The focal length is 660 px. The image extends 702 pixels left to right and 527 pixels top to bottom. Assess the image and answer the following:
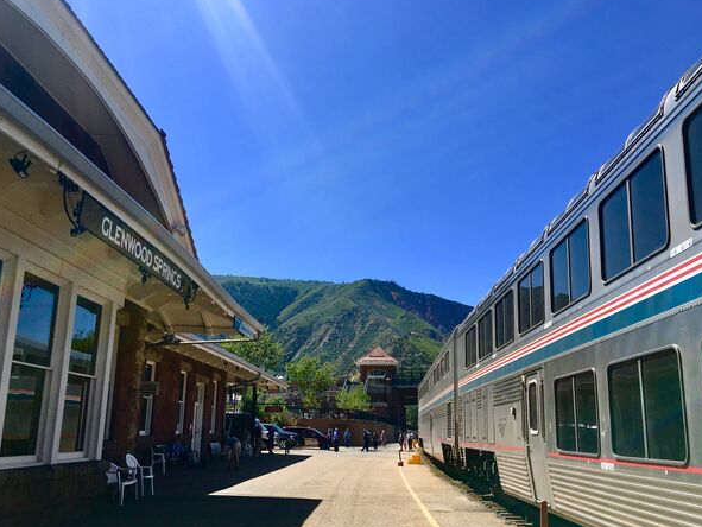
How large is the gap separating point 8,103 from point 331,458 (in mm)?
26248

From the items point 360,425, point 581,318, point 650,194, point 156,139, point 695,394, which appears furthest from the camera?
point 360,425

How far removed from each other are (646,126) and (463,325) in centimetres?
1009

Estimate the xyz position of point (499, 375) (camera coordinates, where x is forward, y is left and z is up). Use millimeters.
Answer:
(10893, -2470, -1868)

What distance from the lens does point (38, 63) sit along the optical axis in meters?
9.09

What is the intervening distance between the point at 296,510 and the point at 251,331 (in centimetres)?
347

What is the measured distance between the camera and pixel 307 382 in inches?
2611

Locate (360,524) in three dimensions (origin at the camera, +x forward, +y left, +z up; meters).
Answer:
(9.90, -0.14, -3.94)

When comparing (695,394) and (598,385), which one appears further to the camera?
(598,385)

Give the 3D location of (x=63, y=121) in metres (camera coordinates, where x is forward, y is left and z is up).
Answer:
(9.94, 4.34, 2.14)

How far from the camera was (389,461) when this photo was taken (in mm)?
29132

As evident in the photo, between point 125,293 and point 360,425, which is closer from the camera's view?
point 125,293

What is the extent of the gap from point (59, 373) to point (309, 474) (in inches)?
462

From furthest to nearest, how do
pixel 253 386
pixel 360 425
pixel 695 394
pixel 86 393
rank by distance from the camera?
1. pixel 360 425
2. pixel 253 386
3. pixel 86 393
4. pixel 695 394

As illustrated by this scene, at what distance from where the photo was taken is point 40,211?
773 cm

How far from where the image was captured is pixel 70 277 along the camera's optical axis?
8.77 metres

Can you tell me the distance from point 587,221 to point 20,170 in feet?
18.6

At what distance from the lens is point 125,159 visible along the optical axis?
468 inches

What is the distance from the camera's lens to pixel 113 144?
11.5 metres

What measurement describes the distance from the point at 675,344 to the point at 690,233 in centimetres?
85

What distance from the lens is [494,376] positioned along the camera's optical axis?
37.2ft

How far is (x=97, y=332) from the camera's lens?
9832 mm

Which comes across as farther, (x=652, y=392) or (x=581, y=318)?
(x=581, y=318)
